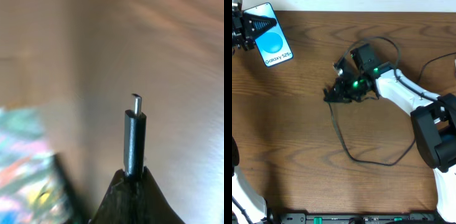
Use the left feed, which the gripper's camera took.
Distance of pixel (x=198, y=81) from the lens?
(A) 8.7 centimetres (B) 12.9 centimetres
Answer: B
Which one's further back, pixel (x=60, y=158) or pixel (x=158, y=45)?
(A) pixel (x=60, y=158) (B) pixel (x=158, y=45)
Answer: A
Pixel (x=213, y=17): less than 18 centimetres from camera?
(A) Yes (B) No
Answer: A
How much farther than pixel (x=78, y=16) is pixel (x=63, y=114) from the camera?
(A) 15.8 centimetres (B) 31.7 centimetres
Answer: A
